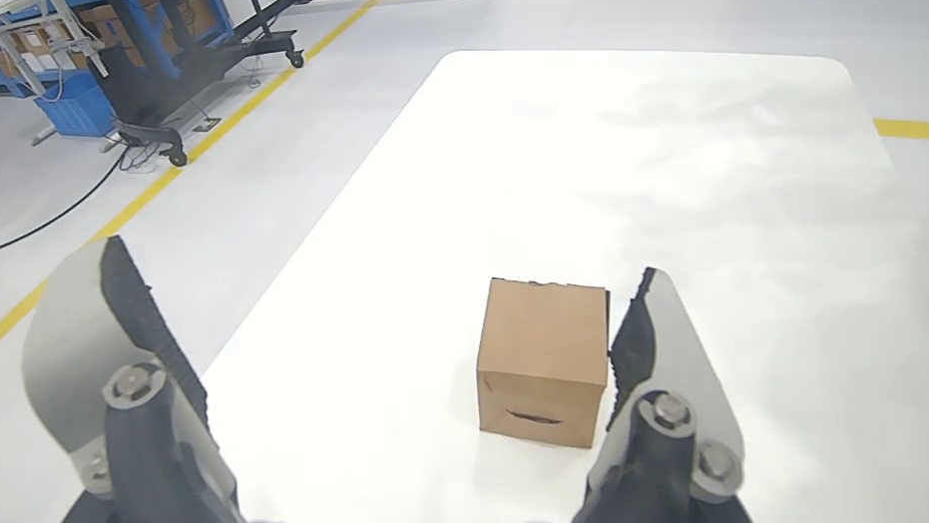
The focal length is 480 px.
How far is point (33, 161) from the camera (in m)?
2.632
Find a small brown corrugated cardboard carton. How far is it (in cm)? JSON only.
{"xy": [545, 336], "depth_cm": 31.0}
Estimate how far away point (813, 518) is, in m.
0.276
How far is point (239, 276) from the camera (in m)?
1.513
